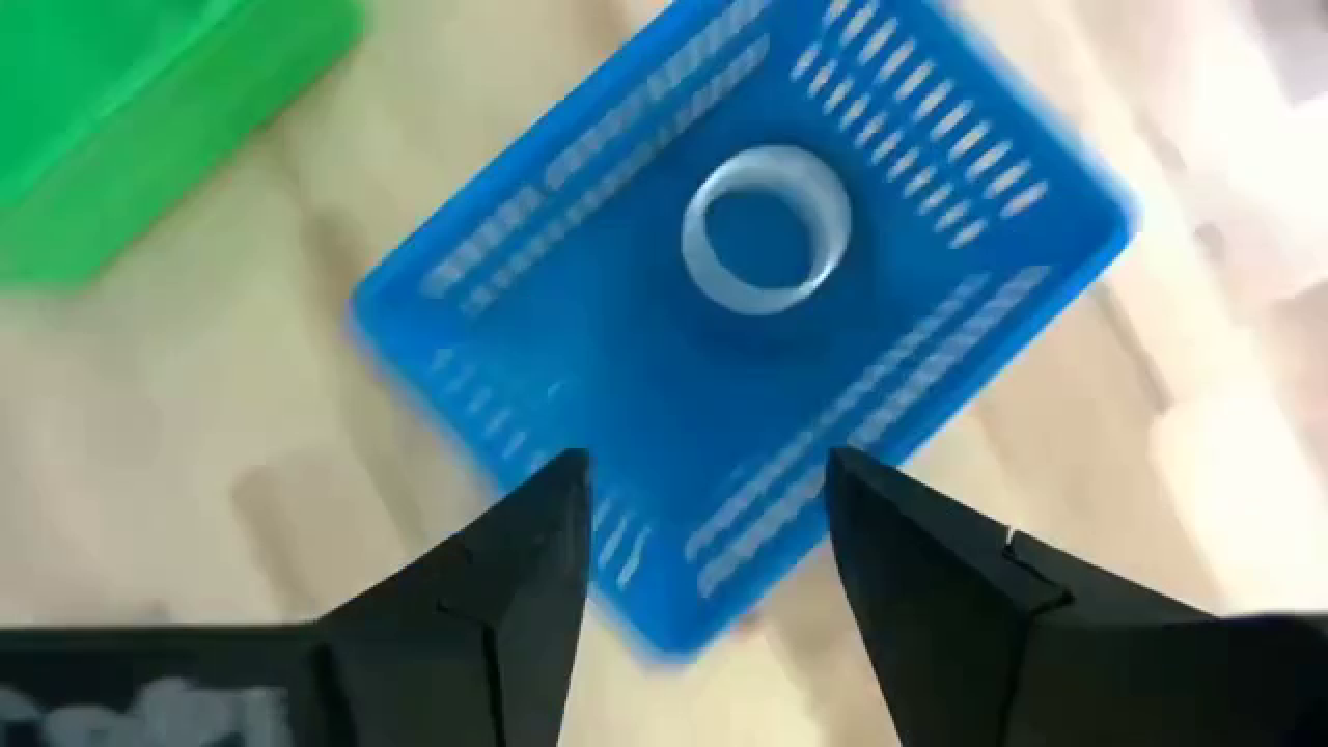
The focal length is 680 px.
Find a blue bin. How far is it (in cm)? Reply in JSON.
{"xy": [532, 318], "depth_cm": 20.7}
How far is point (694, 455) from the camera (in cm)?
20.7
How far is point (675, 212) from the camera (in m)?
0.208
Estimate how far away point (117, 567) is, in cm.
20.7
